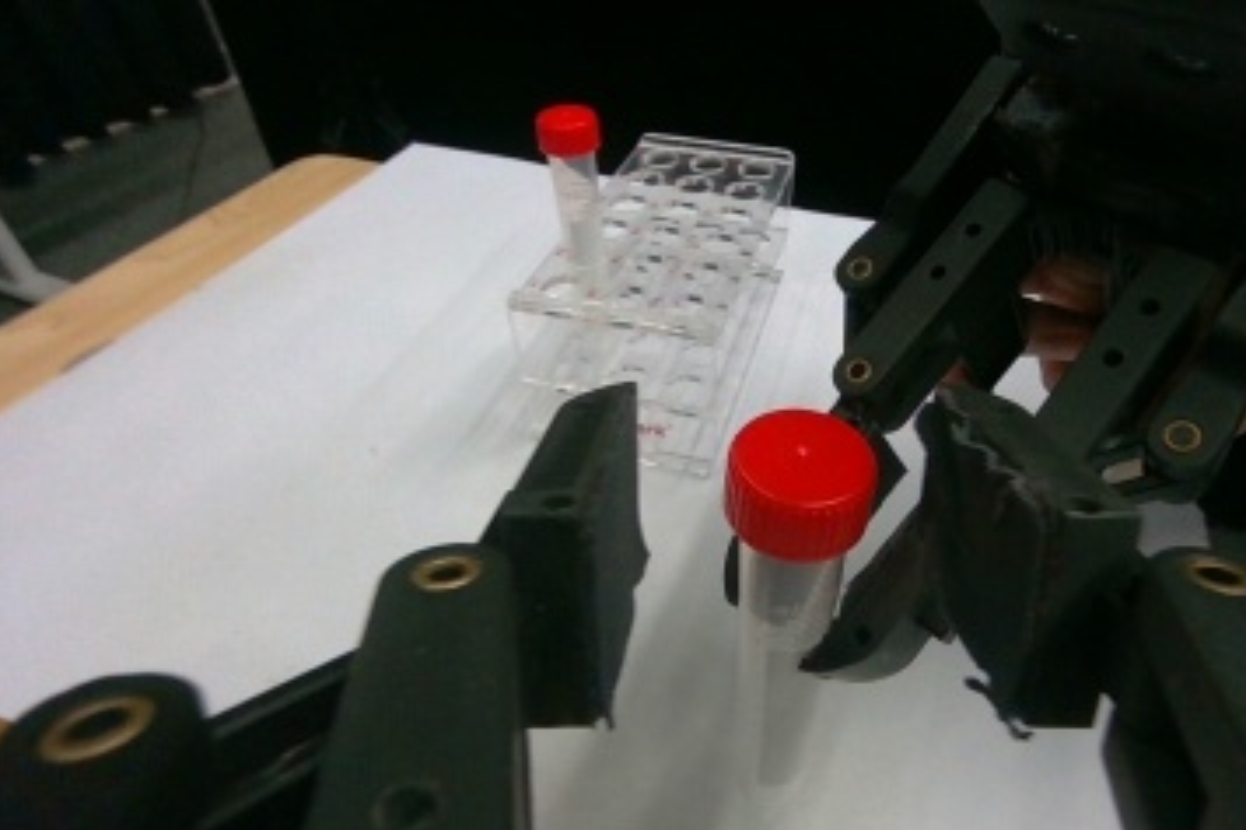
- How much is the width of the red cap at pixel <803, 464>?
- 2.1 cm
